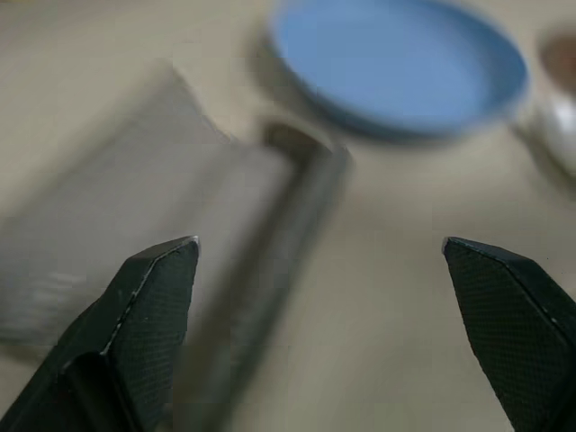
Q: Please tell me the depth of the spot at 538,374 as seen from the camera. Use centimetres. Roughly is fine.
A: 6 centimetres
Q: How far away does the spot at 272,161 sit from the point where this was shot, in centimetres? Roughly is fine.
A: 21 centimetres
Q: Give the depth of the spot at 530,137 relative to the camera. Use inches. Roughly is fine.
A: 10 inches
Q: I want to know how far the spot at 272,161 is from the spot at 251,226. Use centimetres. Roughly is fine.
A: 5 centimetres
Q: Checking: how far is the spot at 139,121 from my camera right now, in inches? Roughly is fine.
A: 9 inches
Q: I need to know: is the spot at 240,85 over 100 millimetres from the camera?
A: yes
